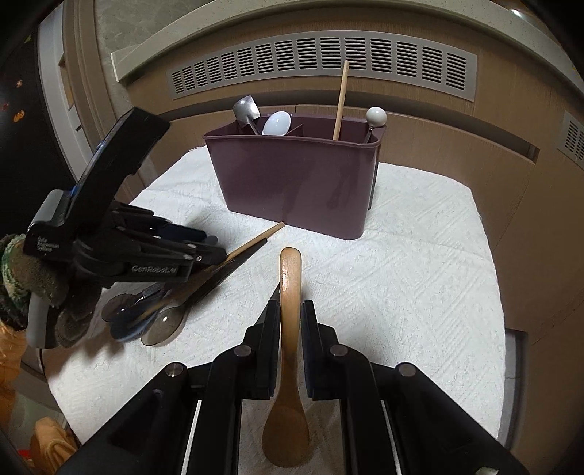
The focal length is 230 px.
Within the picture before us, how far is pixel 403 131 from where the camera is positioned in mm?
282

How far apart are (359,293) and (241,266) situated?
11.5 centimetres

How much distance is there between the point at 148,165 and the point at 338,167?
650 mm

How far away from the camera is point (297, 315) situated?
107 mm

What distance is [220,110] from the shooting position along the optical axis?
38.9cm

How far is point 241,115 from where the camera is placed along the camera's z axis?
24.7 cm

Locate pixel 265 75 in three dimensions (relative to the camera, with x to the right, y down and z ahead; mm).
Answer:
(-43, -290, 294)

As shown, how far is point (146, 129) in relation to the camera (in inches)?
3.61

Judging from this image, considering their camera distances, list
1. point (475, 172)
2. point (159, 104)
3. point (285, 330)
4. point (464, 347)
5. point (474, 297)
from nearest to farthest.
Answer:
1. point (285, 330)
2. point (464, 347)
3. point (474, 297)
4. point (475, 172)
5. point (159, 104)

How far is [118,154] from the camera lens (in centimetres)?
8.5

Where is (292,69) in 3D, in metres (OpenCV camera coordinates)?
(0.002, -0.282, 0.274)

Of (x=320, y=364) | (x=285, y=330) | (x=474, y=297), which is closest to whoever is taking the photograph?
(x=320, y=364)

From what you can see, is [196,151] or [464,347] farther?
[196,151]

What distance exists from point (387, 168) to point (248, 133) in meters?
0.217

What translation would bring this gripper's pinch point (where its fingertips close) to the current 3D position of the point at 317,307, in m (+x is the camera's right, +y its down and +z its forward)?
(0.021, 0.013, 0.052)

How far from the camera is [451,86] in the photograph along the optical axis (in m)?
0.190

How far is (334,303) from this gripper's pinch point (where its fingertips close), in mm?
64

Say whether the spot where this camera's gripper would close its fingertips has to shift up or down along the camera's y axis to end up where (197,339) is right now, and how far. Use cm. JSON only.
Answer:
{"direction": "down", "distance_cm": 4.2}

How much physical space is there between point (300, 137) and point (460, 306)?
20.5 cm

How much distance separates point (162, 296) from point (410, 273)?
0.241 metres

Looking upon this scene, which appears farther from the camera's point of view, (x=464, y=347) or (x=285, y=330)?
(x=464, y=347)

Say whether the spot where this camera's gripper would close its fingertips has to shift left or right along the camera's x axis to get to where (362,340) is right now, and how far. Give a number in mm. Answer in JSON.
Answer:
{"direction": "right", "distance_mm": 54}

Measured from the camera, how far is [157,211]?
1.016 ft

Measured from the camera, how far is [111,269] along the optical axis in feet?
0.312

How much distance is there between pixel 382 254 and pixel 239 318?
14.8cm

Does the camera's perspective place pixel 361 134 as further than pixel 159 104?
No

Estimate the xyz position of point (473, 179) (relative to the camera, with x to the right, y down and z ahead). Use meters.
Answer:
(0.304, -0.113, 0.269)
